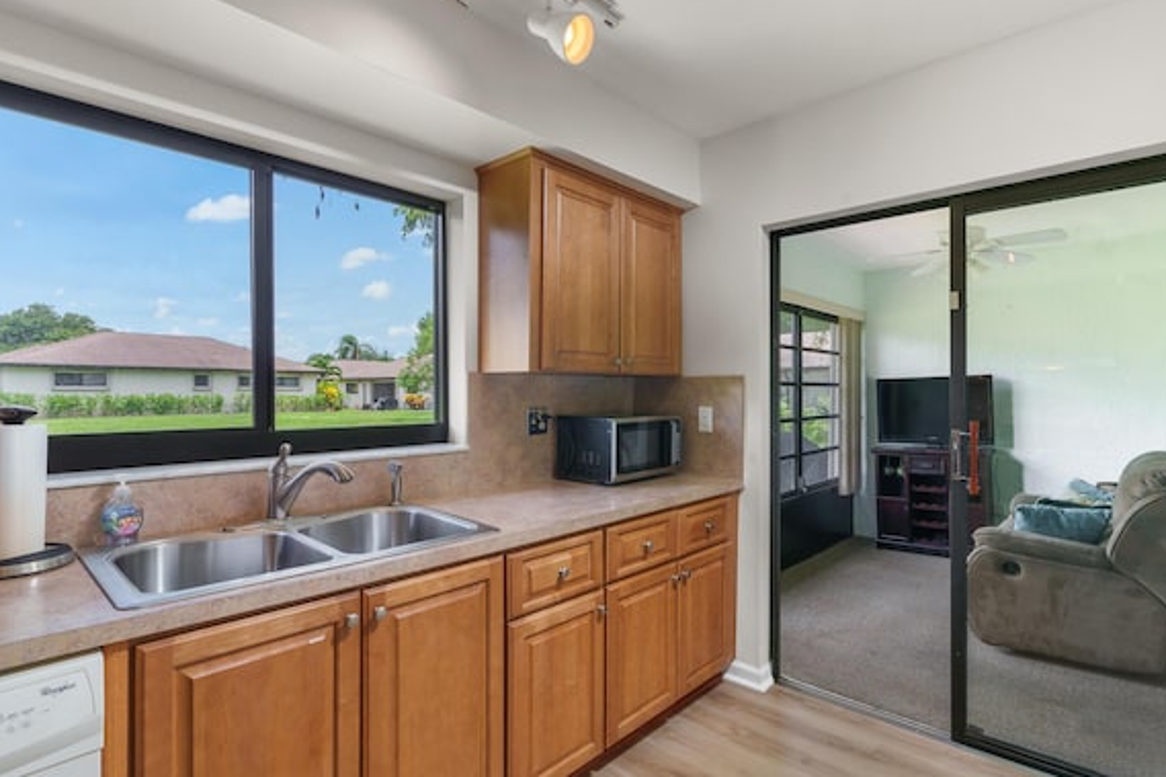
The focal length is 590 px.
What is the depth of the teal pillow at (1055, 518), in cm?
213.9
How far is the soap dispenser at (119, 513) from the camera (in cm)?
155.8
